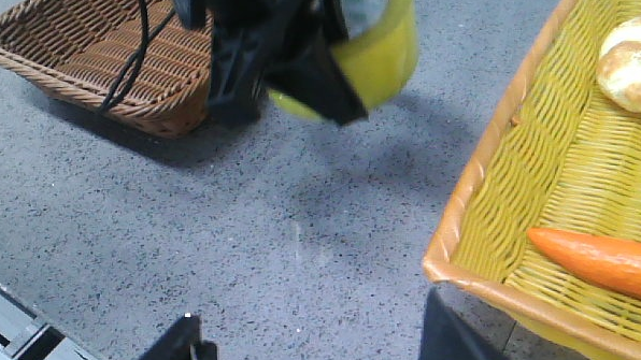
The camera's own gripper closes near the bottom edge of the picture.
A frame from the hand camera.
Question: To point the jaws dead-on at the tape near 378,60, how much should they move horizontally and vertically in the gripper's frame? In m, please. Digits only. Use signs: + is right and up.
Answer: +0.039, +0.040

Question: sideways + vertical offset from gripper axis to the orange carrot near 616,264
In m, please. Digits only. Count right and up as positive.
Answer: +0.167, -0.063

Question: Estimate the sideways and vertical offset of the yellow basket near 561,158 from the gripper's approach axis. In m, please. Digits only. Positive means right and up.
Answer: +0.178, -0.032

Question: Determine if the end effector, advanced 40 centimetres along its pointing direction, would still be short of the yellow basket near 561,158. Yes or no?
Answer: no

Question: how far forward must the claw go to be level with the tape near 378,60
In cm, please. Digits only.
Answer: 22.9

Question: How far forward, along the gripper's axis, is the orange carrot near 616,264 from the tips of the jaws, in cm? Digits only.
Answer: 16.6

